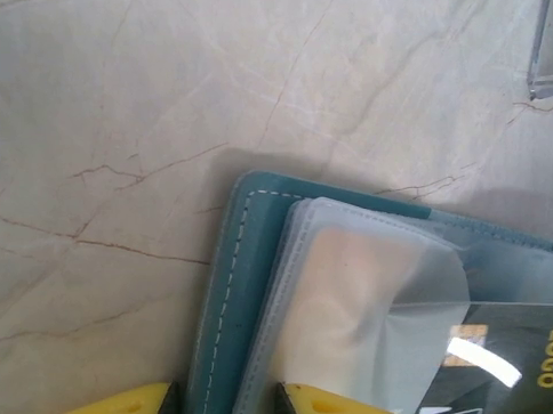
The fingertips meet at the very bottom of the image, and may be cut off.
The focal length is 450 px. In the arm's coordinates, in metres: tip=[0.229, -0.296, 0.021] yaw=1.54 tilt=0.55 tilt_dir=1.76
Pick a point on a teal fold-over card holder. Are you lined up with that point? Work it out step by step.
Teal fold-over card holder: pixel (241, 248)
Spot straight below the gripper: (226, 406)
Error right in the picture ≈ 0.003 m
Error up in the picture ≈ 0.035 m
Picture right, in the arm's axes = (cos(yaw), sin(yaw)) = (cos(1.54), sin(1.54)) = (0.031, 1.000)
Picture up, in the arm's axes = (-sin(yaw), cos(yaw)) = (-1.000, 0.031)
Move = error right * picture right + error up * picture up = 0.003 * (0.031, 1.000) + 0.035 * (-1.000, 0.031) = (-0.035, 0.004) m
New position = tip + move = (0.229, -0.296) + (-0.035, 0.004) = (0.194, -0.292) m
Length of the move = sqrt((-0.035)^2 + 0.004^2) = 0.035 m
Lined up (within 0.02 m)? 0.035 >= 0.02, so no
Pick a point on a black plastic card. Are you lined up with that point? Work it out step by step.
Black plastic card: pixel (521, 390)
Spot straight below the gripper: (226, 406)
Error right in the picture ≈ 0.068 m
Error up in the picture ≈ -0.008 m (measured in the arm's xy plane; from this camera angle, the point appears above the landing spot)
Picture right, in the arm's axes = (cos(yaw), sin(yaw)) = (cos(1.54), sin(1.54)) = (0.031, 1.000)
Picture up, in the arm's axes = (-sin(yaw), cos(yaw)) = (-1.000, 0.031)
Move = error right * picture right + error up * picture up = 0.068 * (0.031, 1.000) + (-0.008) * (-1.000, 0.031) = (0.010, 0.068) m
New position = tip + move = (0.229, -0.296) + (0.010, 0.068) = (0.239, -0.228) m
Length of the move = sqrt(0.010^2 + 0.068^2) = 0.069 m
Lined up (within 0.02 m)? 0.069 >= 0.02, so no
